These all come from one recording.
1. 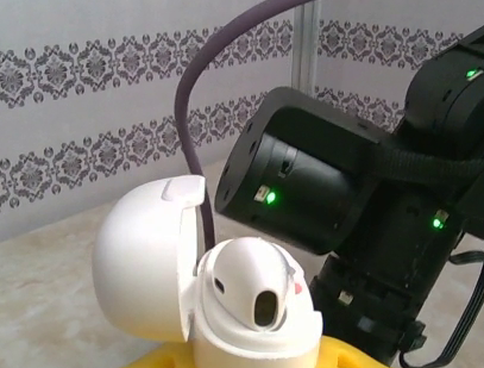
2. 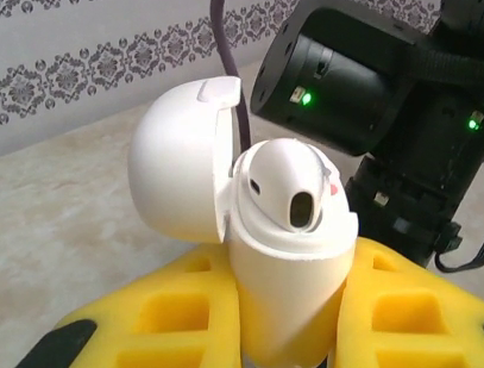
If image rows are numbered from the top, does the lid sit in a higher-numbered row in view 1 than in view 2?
Yes
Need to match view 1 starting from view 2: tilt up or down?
Up
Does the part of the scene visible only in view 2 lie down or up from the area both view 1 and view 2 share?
Down
